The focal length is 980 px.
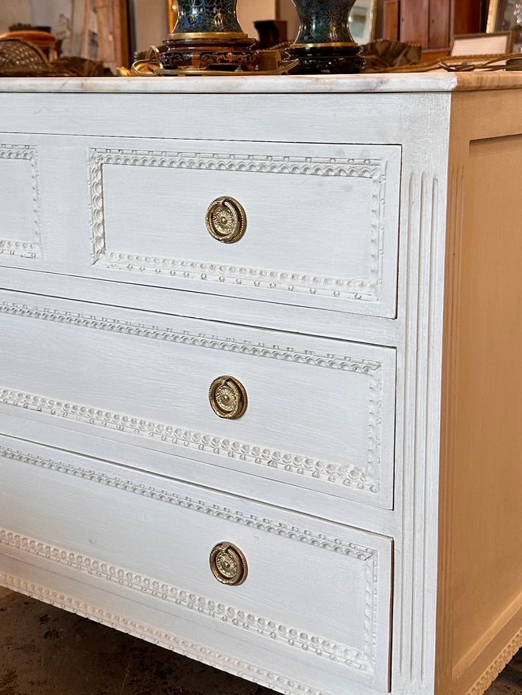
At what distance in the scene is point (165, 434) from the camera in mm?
1437

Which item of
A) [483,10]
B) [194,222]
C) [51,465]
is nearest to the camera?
[194,222]

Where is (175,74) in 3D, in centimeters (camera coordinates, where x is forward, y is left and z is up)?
(136, 12, 38)

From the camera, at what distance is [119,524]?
1.53 m

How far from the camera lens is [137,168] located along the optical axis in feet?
4.43

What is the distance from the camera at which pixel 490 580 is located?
1.40 metres

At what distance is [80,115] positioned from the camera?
4.56 ft

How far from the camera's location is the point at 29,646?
6.50ft

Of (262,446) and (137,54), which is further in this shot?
(137,54)

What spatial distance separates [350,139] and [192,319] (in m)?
0.36

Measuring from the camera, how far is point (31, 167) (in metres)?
1.48

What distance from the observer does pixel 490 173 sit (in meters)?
1.19

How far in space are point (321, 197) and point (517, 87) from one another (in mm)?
282

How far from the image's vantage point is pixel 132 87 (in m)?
1.30

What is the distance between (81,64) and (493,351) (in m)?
0.84

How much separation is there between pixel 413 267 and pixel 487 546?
0.45 meters

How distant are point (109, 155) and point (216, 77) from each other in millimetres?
225

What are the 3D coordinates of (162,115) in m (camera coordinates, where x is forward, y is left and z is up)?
(1.30, 0.13, 0.31)

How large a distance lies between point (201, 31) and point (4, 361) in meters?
0.62

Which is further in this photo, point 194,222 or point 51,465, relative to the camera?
point 51,465

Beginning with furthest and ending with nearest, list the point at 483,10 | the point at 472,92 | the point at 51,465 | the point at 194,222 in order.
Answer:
the point at 483,10 → the point at 51,465 → the point at 194,222 → the point at 472,92

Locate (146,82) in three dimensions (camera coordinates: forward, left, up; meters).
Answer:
(1.28, 0.15, 0.35)

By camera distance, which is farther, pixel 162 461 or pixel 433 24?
pixel 433 24
